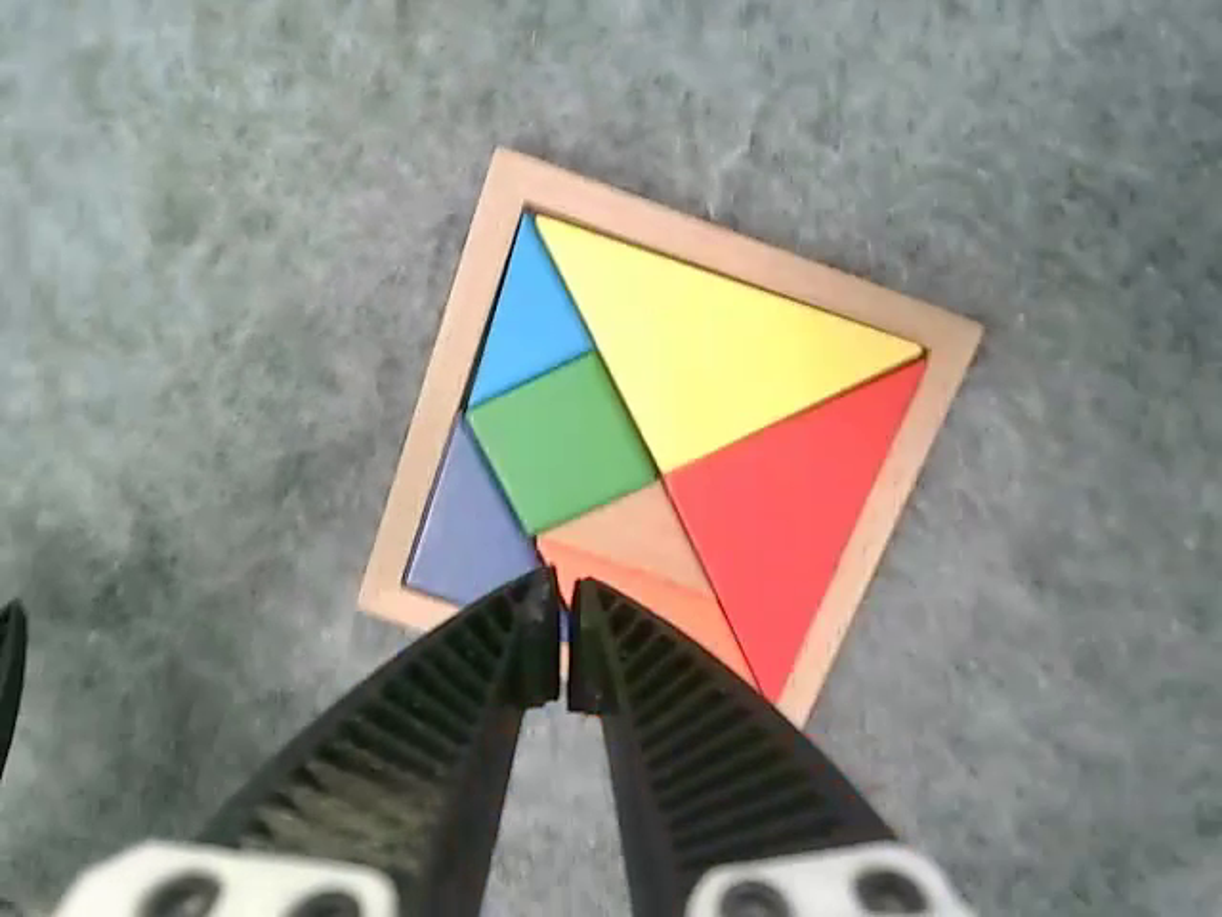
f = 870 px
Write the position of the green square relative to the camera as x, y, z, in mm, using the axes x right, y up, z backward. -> (-11, 3, -221)
